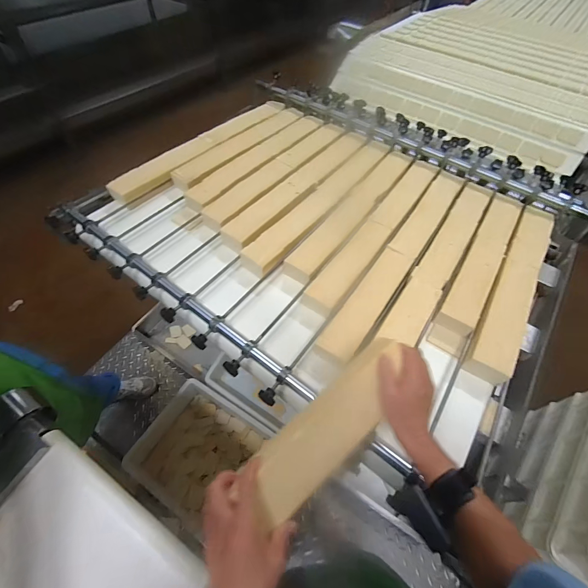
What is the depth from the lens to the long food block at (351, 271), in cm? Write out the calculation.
Edge pixels: (384, 226), (312, 307)
Actual span across the line of sight: about 27.3 cm
Apparent span = sqrt((384 - 312)^2 + (307 - 226)^2) = 108 px
Focal length: about 310 px
Depth = focal length * actual span / apparent span = 310 * 27.3 / 108 = 78.4 cm
